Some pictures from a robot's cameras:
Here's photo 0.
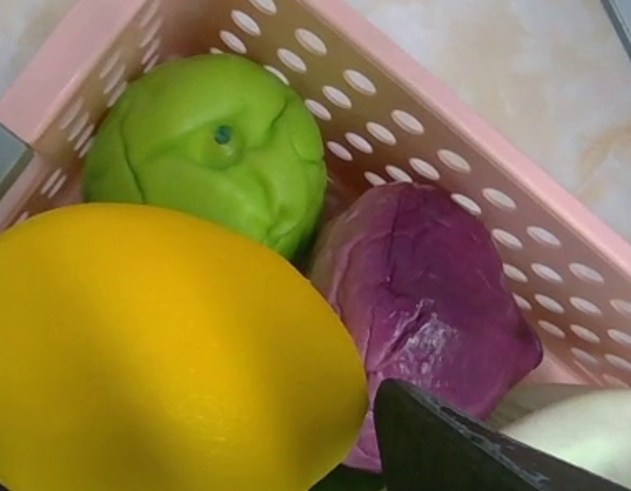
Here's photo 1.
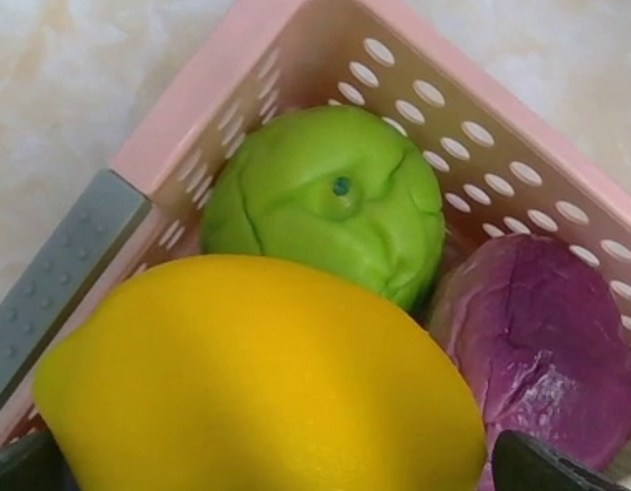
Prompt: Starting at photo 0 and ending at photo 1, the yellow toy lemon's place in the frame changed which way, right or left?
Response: Right.

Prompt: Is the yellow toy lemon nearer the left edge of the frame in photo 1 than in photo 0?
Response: No.

